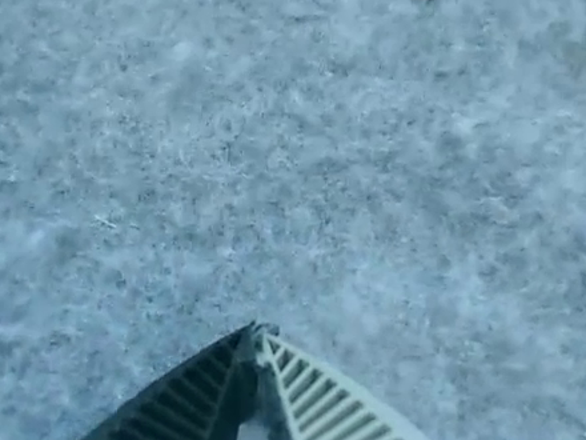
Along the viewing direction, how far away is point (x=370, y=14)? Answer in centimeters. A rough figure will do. The camera is 15 centimeters from point (x=370, y=14).
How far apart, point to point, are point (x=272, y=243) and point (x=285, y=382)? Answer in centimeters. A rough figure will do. It's about 4 centimeters.
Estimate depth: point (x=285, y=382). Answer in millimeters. The camera is 111 millimeters from point (x=285, y=382).
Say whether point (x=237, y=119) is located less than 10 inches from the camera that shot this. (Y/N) Y
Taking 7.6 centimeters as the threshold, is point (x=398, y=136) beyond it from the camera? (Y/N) Y
